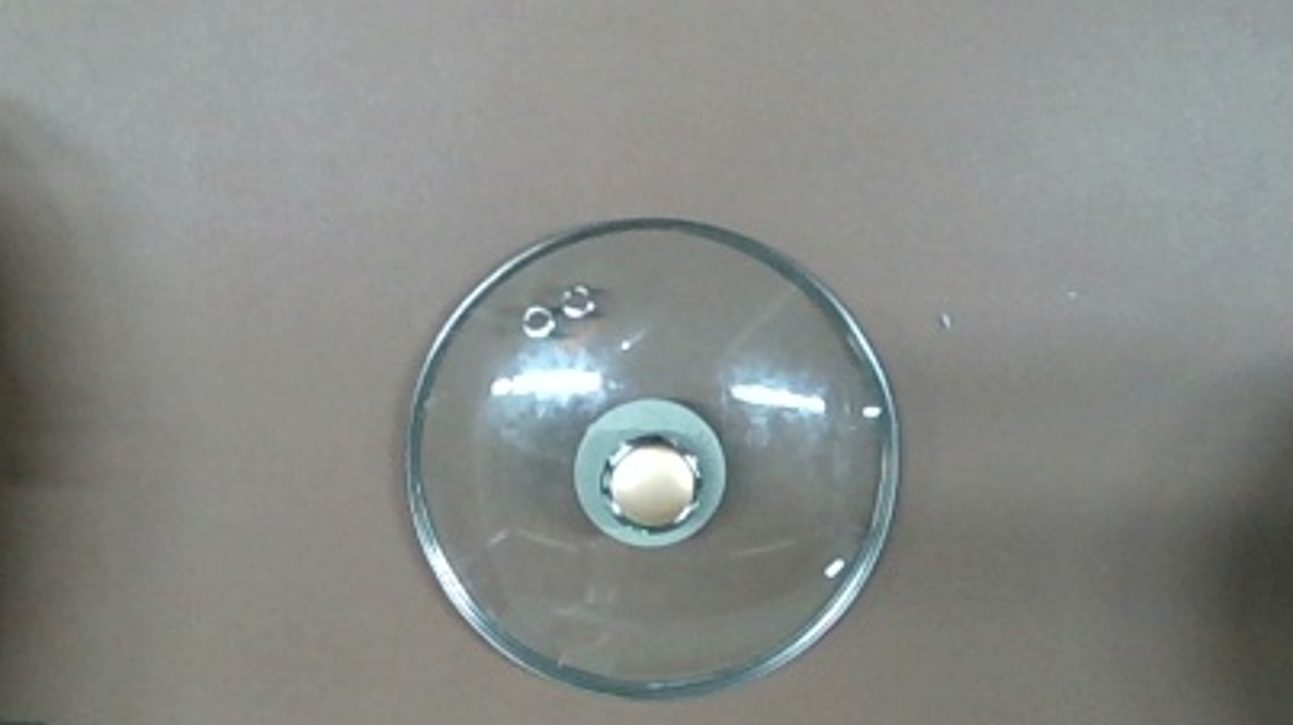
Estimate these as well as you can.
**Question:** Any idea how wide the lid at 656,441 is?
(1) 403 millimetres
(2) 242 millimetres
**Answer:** (2)

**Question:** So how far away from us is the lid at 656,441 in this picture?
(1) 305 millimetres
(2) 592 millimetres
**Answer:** (2)

